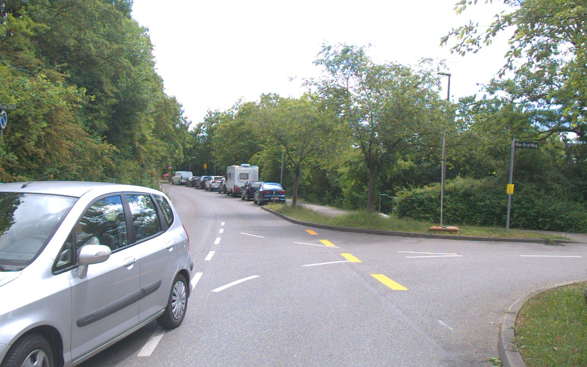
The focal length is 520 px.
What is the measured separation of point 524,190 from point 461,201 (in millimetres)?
2448

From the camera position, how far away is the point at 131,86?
20.2m

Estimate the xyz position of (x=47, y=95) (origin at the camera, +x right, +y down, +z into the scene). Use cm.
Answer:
(-607, -207, 1288)

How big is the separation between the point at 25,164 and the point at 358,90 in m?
10.8

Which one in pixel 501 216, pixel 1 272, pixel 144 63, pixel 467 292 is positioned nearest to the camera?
pixel 1 272

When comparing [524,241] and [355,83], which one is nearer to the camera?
[524,241]

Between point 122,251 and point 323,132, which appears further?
point 323,132

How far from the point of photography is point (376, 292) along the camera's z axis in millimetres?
7621

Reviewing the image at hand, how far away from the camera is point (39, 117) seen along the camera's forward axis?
11556 millimetres

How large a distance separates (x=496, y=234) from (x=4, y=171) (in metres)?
13.5

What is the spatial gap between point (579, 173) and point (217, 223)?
47.0ft

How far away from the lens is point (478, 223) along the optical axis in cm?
2009

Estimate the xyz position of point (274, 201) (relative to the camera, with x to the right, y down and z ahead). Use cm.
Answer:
(-118, 107, 3228)

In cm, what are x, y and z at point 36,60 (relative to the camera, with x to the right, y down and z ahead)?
(-762, -347, 1549)

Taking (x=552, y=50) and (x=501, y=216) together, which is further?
(x=501, y=216)

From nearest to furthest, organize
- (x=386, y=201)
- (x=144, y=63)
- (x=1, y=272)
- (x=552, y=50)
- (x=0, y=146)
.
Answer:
1. (x=1, y=272)
2. (x=552, y=50)
3. (x=0, y=146)
4. (x=144, y=63)
5. (x=386, y=201)

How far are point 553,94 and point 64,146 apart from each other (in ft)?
38.5

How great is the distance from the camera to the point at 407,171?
1092 inches

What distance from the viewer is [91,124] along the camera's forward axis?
718 inches

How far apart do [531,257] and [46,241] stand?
10.6 m

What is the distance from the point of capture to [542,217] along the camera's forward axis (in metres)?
18.7

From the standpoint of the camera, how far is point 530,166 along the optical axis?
820 inches

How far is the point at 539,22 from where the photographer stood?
4681 millimetres
